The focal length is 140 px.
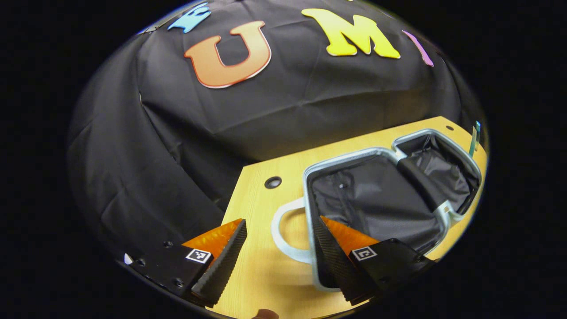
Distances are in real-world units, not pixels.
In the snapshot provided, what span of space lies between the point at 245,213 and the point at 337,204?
8.78 inches

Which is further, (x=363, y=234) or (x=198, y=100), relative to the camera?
(x=198, y=100)

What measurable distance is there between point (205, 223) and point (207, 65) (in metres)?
0.69

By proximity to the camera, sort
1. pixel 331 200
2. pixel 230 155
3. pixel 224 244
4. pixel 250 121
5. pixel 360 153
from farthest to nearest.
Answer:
1. pixel 230 155
2. pixel 250 121
3. pixel 360 153
4. pixel 331 200
5. pixel 224 244

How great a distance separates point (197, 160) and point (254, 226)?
14.78 inches

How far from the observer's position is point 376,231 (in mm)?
155

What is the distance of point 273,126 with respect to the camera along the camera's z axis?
1.409ft

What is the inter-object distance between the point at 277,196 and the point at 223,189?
1.093ft

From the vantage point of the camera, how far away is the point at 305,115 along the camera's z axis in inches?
16.09

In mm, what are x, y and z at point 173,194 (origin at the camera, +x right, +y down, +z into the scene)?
(-405, 142, 389)

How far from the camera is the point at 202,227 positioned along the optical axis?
460 millimetres

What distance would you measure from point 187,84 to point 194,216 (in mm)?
568

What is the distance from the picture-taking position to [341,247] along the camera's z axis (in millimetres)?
76

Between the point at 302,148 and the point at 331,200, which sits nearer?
the point at 331,200

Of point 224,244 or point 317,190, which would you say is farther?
point 317,190

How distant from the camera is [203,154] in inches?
18.83

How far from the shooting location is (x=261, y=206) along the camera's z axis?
330 mm

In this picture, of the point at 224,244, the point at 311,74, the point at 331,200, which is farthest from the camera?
the point at 311,74

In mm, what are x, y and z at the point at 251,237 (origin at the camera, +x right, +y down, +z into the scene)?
(-67, 187, 255)

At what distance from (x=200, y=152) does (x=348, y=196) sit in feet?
1.67

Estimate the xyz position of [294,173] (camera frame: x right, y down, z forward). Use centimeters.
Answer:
(3.3, 4.2, 40.1)

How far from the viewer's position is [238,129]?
43.2cm

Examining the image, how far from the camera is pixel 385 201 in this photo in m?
0.19
